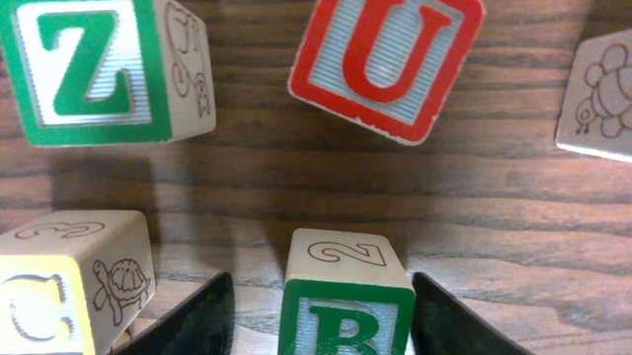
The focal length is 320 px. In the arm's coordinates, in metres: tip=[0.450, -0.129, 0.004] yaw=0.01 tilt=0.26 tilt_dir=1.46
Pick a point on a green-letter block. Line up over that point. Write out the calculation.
Green-letter block: pixel (350, 294)
Going straight down, the gripper lands at: (315, 291)
Error right in the picture ≈ 0.007 m
Error up in the picture ≈ 0.012 m
Picture right, in the arm's axes = (cos(yaw), sin(yaw)) = (cos(0.01), sin(0.01)) = (1.000, 0.010)
Picture up, in the arm's axes = (-sin(yaw), cos(yaw)) = (-0.010, 1.000)
Move = error right · picture right + error up · picture up = 0.007 · (1.000, 0.010) + 0.012 · (-0.010, 1.000) = (0.007, 0.012) m
Goal = tip + move = (0.450, -0.129) + (0.007, 0.012) = (0.457, -0.117) m
Distance to move = √(0.007² + 0.012²) = 0.014 m
Lined up before the move (within 0.02 m)? 0.014 < 0.02, so yes
